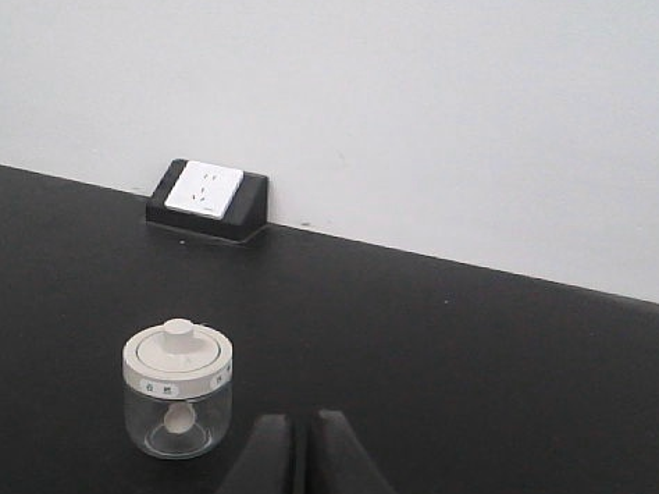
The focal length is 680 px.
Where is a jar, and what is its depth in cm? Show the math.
Location: (178, 362)
Edge pixels: (177, 319), (177, 458)
Size in the image = 458 - 319 = 139 px
Physical size ~ 10.4 cm
Distance from the camera = focal length * physical size / size in the image = 680 * 10.4 / 139 = 50.9 cm
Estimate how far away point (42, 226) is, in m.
0.898
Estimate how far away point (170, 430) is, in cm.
49.4
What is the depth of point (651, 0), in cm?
71.6
